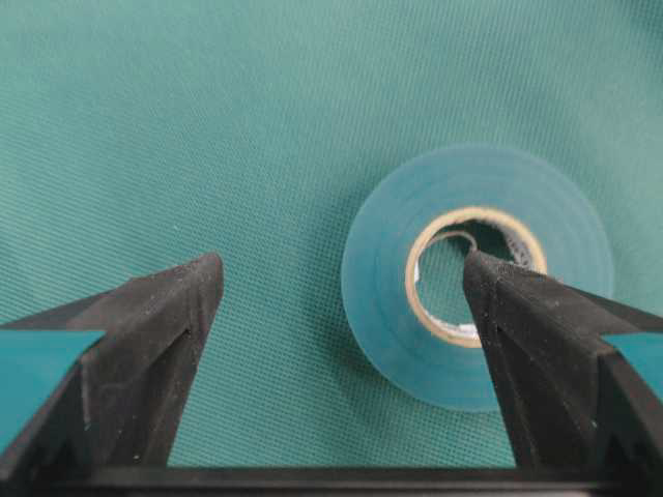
Looking through the camera, the surface at (406,59) is about 7.6 inches away.
From where the picture was taken, the surface at (570,457) is about 4.7 inches away.
The surface at (137,264) lies at roughly 7.7 inches from the camera.
The distance from the camera to the surface at (241,210) comes out to 7.7 inches.
The range from the camera to the surface at (281,292) is 7.7 inches.
